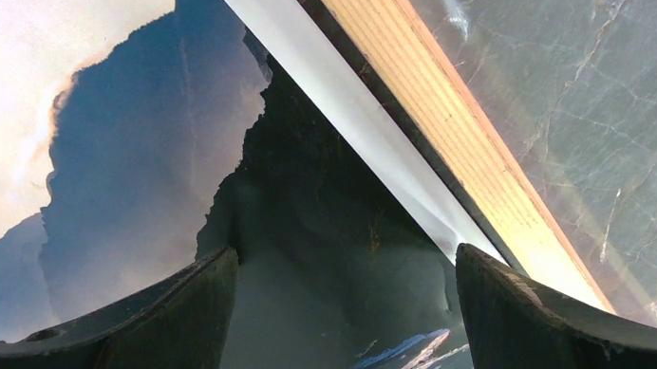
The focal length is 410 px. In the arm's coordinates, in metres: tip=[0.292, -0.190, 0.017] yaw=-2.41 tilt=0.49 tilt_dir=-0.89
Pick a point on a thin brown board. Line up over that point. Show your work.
Thin brown board: at (367, 3)
Spot straight below the gripper: (344, 246)
Gap right in the picture ≈ 0.006 m
Gap up in the picture ≈ 0.082 m
Picture right, in the arm's axes = (cos(yaw), sin(yaw)) = (cos(-2.41), sin(-2.41)) = (-0.744, -0.668)
Picture up, in the arm's axes = (-sin(yaw), cos(yaw)) = (0.668, -0.744)
Move = gap right × picture right + gap up × picture up = 0.006 × (-0.744, -0.668) + 0.082 × (0.668, -0.744) = (0.050, -0.065) m
Target = tip + move = (0.292, -0.190) + (0.050, -0.065) = (0.342, -0.255) m
Distance to move = √(0.050² + (-0.065)²) = 0.082 m
Lined up to begin with (within 0.02 m)? 0.082 ≥ 0.02, so no
